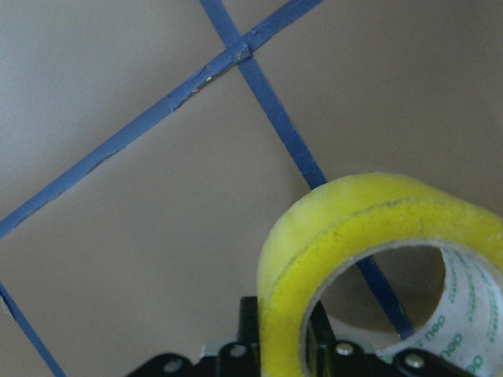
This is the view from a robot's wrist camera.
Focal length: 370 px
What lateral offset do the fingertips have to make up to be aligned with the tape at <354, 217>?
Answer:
Right: 2.2 cm.
